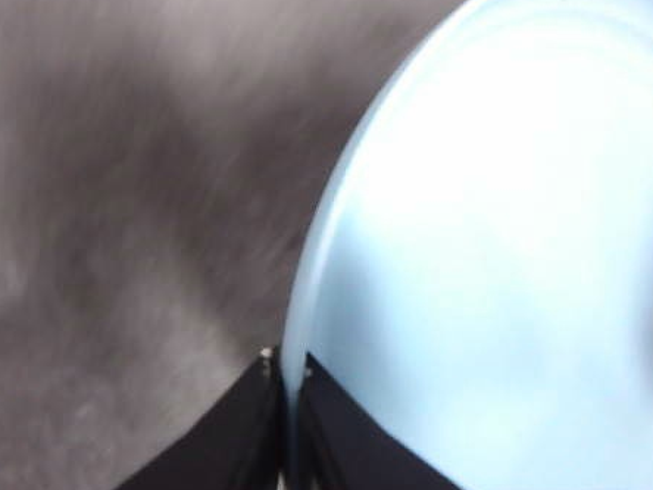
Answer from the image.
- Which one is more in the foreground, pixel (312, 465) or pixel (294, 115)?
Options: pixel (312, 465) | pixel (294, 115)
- pixel (312, 465)
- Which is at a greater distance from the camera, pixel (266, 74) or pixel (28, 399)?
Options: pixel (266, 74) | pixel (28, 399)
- pixel (266, 74)
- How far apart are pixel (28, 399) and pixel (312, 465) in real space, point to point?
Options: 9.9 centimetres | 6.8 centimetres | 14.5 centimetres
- 14.5 centimetres
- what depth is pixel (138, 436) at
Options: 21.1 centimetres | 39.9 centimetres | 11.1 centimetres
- 21.1 centimetres
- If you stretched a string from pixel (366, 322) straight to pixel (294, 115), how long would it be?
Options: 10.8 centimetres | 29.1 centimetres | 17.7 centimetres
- 10.8 centimetres
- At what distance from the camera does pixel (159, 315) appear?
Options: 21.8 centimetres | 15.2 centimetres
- 21.8 centimetres
